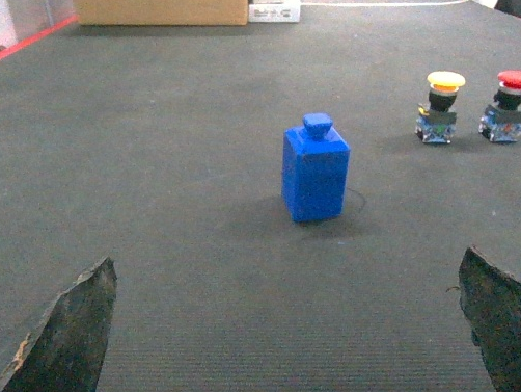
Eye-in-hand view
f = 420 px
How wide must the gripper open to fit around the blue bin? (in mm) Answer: around 58 millimeters
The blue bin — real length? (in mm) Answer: around 94 millimeters
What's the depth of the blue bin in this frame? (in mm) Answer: around 341 millimeters
